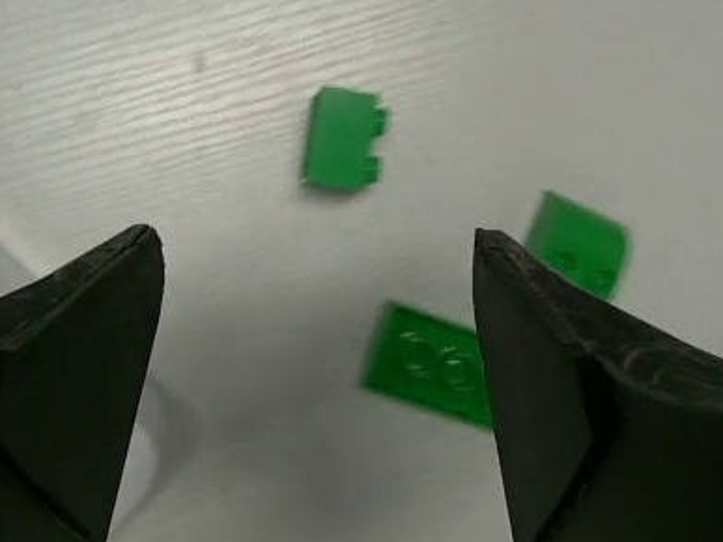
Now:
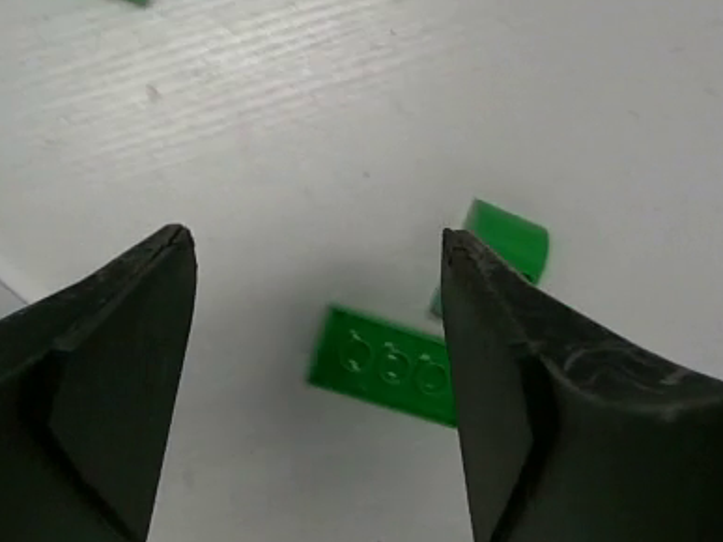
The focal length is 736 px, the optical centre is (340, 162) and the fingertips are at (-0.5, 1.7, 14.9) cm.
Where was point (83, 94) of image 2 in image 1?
[121, 61]
